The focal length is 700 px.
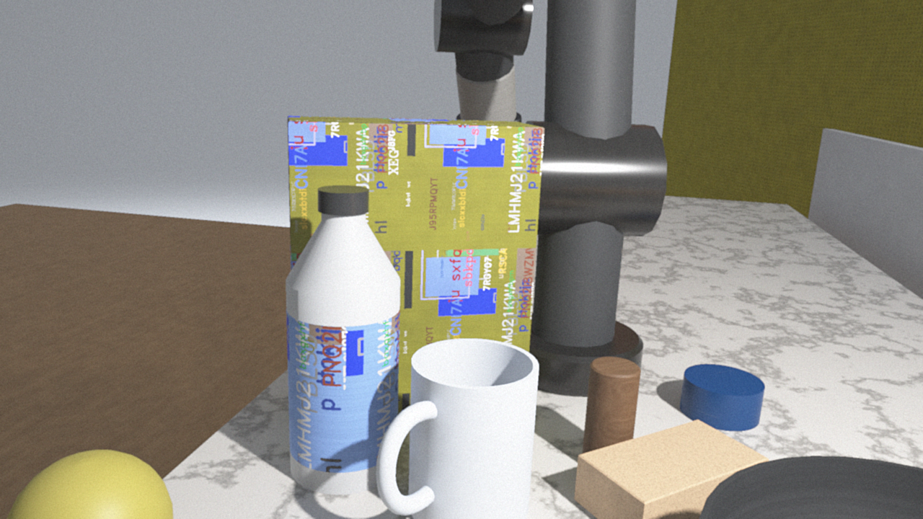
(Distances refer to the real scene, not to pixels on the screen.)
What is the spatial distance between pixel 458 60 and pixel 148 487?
63.0 centimetres

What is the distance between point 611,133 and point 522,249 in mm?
122

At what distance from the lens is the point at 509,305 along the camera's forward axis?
0.523 meters

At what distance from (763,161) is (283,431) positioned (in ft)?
13.227

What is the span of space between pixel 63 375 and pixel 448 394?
265.4 centimetres

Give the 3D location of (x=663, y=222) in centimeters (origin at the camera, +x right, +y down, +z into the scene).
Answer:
(37.7, -6.9, 131.0)

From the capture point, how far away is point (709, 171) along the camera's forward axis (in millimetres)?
4532

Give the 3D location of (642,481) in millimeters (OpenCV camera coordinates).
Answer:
(102, 125, 397)

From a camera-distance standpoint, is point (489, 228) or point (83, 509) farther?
point (489, 228)

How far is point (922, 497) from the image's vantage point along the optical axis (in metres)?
0.337

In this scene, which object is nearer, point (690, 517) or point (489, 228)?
point (690, 517)

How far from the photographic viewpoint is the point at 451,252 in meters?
0.501

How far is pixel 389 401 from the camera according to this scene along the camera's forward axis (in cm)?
43.1

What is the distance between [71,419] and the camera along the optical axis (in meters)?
2.257

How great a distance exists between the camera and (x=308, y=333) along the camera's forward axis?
0.404 metres

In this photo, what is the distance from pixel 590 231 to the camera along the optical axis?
559mm

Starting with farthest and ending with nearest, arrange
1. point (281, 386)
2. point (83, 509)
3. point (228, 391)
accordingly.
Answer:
point (228, 391), point (281, 386), point (83, 509)
